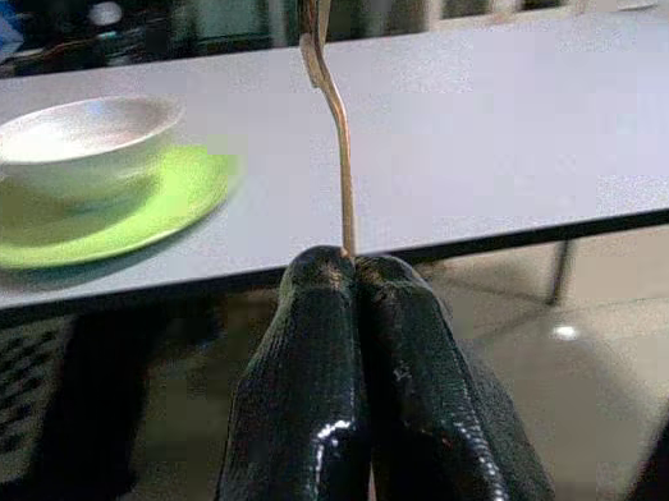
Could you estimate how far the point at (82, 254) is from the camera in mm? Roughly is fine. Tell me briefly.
Depth: 329 mm.
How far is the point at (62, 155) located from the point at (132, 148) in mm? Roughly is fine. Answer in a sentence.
I get 95 mm.
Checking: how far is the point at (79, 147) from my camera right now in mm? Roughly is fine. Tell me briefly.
Maybe 429 mm.
